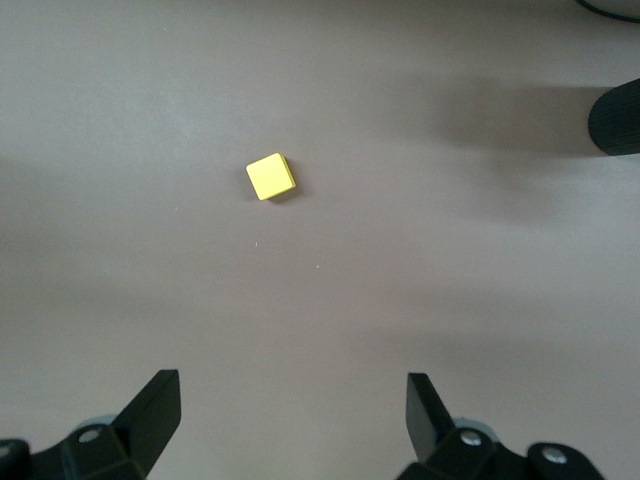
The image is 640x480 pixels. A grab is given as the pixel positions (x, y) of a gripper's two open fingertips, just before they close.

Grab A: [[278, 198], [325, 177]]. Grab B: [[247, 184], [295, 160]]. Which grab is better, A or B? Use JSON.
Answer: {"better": "B", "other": "finger_hits_object"}

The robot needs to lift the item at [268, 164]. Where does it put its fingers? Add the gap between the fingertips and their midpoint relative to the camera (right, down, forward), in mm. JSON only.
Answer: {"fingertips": [[250, 187], [297, 166]], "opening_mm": 72, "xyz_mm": [-69, -91, 546]}

